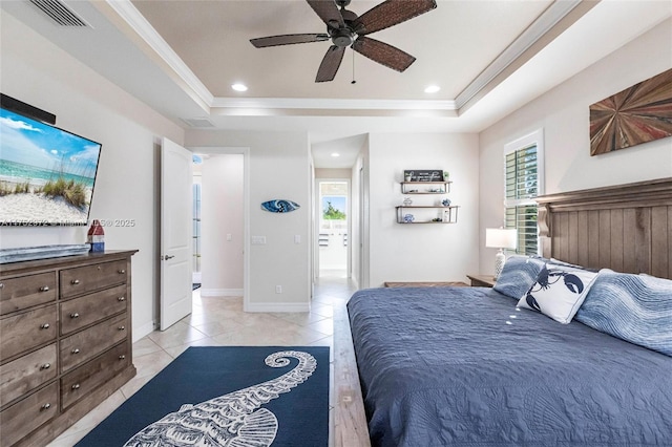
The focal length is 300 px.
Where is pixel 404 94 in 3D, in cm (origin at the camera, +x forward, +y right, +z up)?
(364, 83, 156)

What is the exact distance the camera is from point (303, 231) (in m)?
4.48

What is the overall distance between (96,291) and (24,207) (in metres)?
0.71

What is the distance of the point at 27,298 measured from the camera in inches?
66.2

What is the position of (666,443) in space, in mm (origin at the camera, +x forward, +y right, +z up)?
(1055, 1157, -770)

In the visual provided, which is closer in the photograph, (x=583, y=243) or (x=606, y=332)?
(x=606, y=332)

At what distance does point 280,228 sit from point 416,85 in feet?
8.52

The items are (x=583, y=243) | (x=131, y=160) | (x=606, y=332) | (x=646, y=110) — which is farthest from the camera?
(x=131, y=160)

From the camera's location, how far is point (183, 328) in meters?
3.71

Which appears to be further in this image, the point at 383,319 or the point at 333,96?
the point at 333,96

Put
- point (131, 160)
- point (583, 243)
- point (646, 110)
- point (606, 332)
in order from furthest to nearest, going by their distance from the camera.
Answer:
point (131, 160) > point (583, 243) > point (646, 110) > point (606, 332)

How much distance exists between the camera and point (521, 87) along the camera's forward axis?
9.82ft

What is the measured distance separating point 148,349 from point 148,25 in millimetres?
2980

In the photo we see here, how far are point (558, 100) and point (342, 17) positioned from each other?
234 centimetres

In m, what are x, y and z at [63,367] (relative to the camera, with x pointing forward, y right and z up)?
(1.89, -1.71, -0.91)

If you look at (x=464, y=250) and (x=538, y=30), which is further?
(x=464, y=250)

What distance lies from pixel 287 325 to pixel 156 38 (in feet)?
10.7

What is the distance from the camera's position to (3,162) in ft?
6.01

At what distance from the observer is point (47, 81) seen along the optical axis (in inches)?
89.4

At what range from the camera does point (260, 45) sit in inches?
82.6

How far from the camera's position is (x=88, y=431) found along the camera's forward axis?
188 centimetres

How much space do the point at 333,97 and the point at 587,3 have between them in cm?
242

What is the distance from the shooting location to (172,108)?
3551mm
